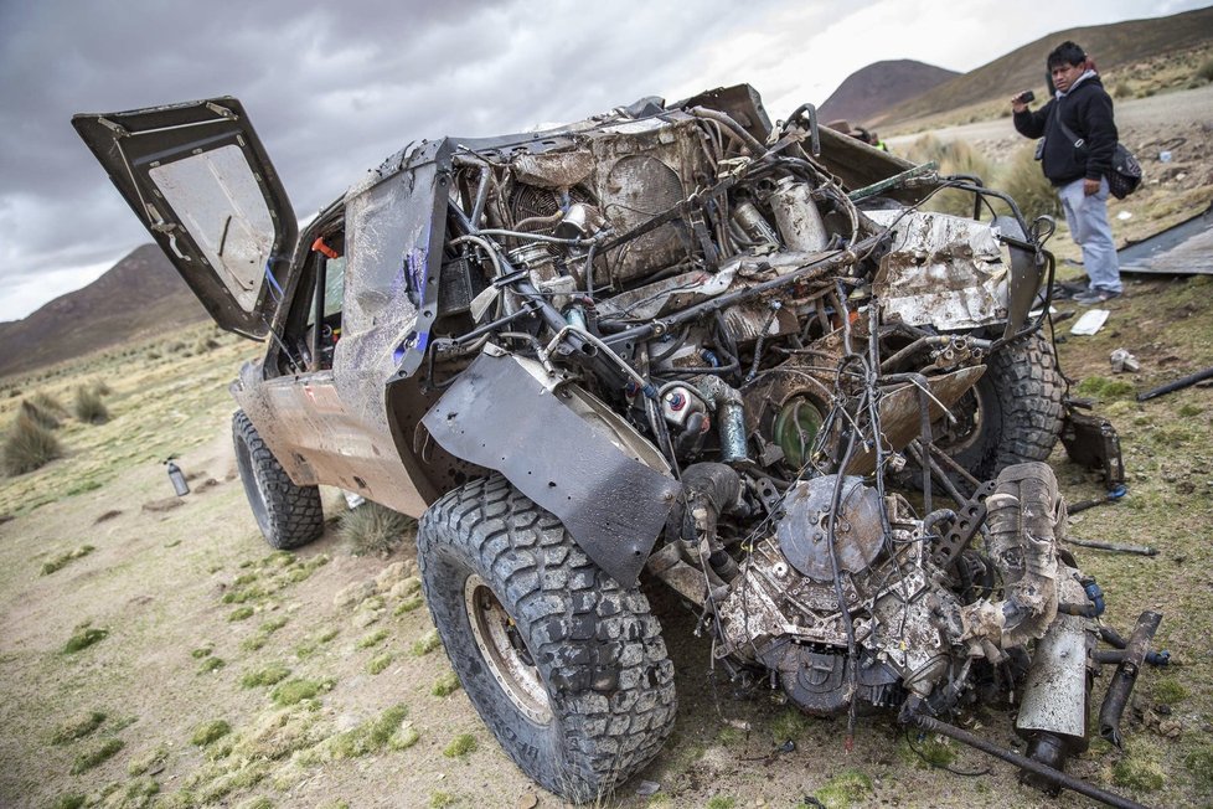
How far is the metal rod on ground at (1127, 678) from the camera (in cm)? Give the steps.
Edge pixels: (1161, 613), (1098, 725)
True size ≈ 37.5 cm
Apparent size = √((1161 - 1098)² + (725 - 613)²) = 129 px
Focal length ≈ 740 px
Distance from the camera = focal length × true size / apparent size = 740 × 37.5 / 129 = 215.1 cm
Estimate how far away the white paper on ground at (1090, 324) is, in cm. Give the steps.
Edge pixels: (1070, 333), (1109, 311)
True size ≈ 34.0 cm
Apparent size = √((1109 - 1070)² + (333 - 311)²) = 45 px
Distance from the camera = focal length × true size / apparent size = 740 × 34.0 / 45 = 559.1 cm
